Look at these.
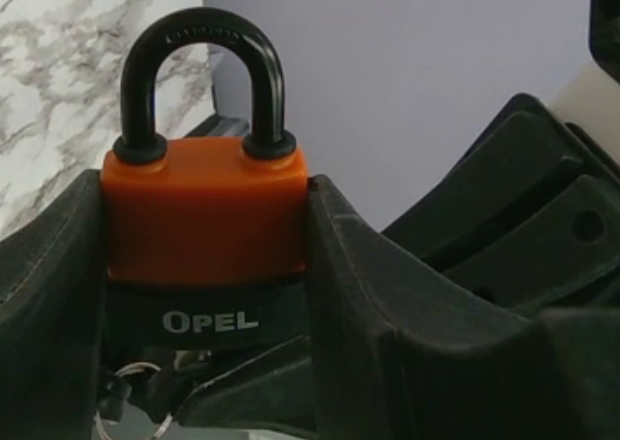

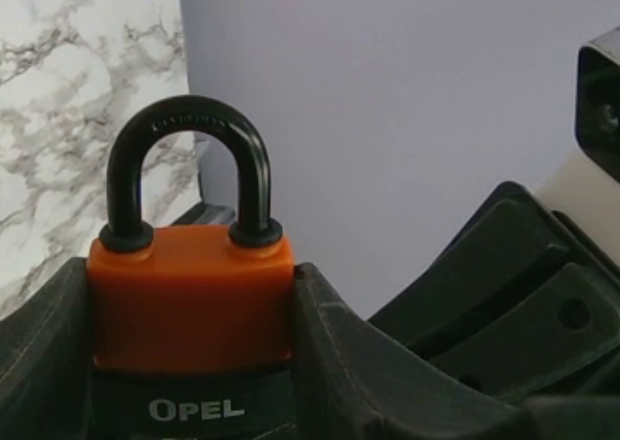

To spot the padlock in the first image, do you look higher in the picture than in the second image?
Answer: Yes
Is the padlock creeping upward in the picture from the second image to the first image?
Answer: Yes
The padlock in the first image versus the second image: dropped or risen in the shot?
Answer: Risen
